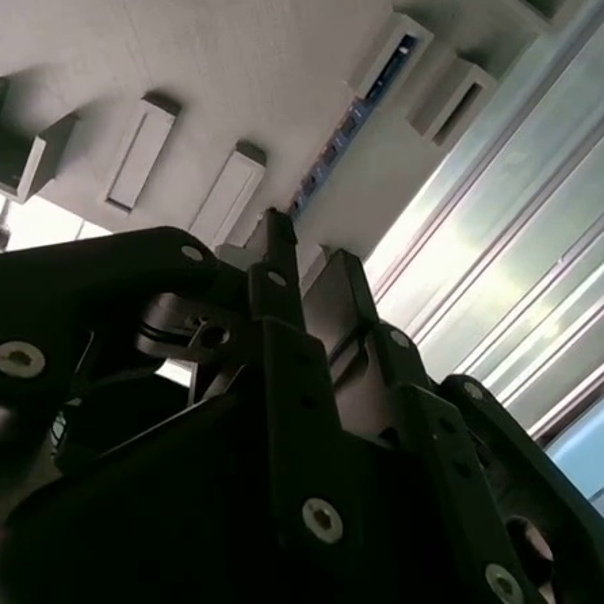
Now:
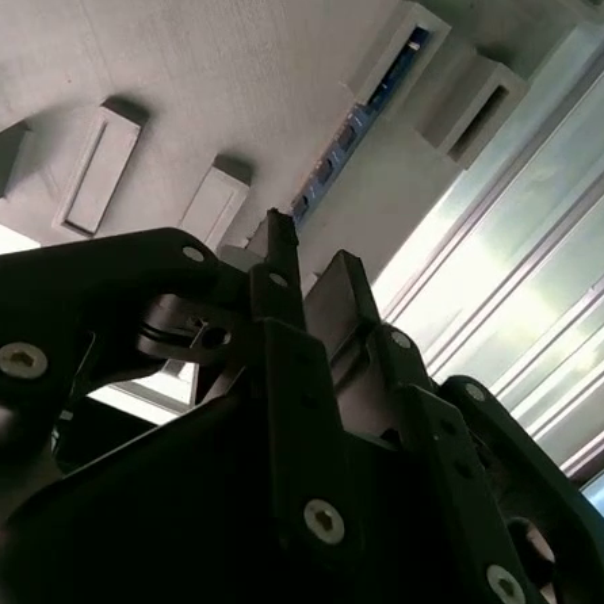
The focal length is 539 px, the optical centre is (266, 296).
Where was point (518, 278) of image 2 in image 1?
[495, 250]
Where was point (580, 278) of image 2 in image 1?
[547, 253]
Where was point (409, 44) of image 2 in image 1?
[400, 48]
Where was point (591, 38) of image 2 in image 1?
[552, 44]
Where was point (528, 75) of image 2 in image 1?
[500, 74]
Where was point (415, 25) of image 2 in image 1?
[404, 33]
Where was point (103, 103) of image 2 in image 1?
[143, 97]
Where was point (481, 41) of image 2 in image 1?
[460, 46]
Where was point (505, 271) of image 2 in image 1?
[485, 244]
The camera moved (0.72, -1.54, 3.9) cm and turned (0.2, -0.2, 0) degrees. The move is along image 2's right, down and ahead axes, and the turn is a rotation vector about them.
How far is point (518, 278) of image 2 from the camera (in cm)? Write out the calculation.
In image 1: (495, 250)
Lens distortion: small
Corrected for the turn = (495, 250) rotated by (-0.2, 0.2, 0) degrees = (497, 252)
Disparity in y = 252 - 278 = -26 px
Pixels from centre = 252 - 296 = -44 px
Depth = (focal length * move down - pixels from centre * move ahead) / disparity = (539 * (-1.54) - (-44) * 3.9) / (-26) = (-830.06 - (-171.6)) / (-26) = -658.46 / (-26) = 25.3 cm
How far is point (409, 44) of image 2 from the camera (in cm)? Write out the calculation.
In image 1: (400, 48)
Lens distortion: small
Corrected for the turn = (400, 48) rotated by (-0.2, 0.2, 0) degrees = (402, 50)
Disparity in x = 402 - 409 = -7 px, too small to triangulate
Estimated depth ~ 17.6 cm
